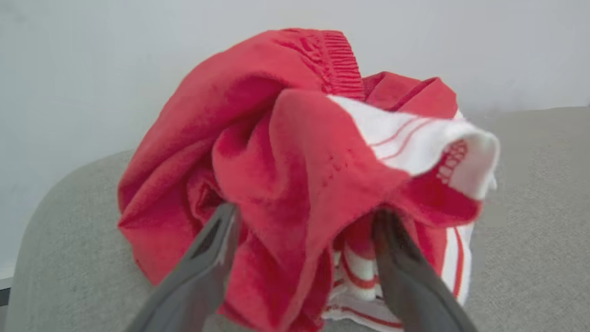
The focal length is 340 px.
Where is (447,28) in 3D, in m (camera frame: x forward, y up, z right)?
(0.544, 0.223, 0.247)

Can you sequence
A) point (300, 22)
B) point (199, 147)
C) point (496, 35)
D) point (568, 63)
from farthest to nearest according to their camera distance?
1. point (568, 63)
2. point (496, 35)
3. point (300, 22)
4. point (199, 147)

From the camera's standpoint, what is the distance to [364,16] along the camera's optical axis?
477mm

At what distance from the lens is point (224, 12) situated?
0.405m

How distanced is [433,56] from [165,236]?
1.803ft

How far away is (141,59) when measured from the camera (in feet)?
1.306

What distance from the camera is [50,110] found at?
38.8cm

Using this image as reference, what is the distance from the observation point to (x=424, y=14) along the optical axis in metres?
0.514

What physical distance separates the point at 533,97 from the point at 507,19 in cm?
27.8

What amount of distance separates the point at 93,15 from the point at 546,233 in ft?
1.527

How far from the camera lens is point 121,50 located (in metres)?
0.385

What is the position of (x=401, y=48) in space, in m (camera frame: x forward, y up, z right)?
(0.534, 0.185, 0.168)

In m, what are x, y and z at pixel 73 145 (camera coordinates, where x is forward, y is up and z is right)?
(0.421, 0.025, -0.275)

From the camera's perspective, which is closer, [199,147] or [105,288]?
[199,147]

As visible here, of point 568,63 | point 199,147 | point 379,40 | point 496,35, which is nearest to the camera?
point 199,147

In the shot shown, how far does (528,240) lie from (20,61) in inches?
19.64

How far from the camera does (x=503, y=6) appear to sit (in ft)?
1.839

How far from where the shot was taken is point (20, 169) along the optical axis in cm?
41.1

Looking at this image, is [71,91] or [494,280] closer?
[494,280]

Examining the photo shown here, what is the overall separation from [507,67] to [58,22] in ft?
2.423

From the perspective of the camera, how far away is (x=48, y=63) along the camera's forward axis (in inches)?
14.28

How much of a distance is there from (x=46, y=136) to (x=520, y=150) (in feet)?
1.776

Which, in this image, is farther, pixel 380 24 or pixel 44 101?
pixel 380 24
